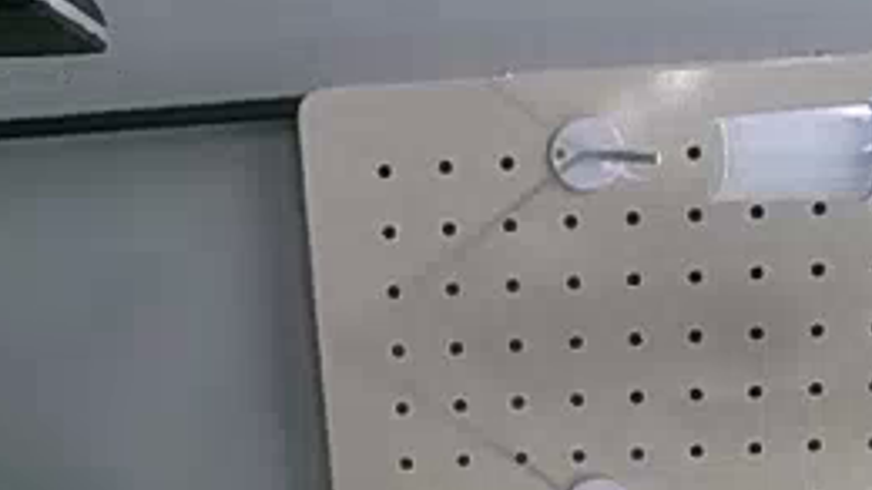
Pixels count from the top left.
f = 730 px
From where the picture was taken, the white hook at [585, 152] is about 13 inches away.
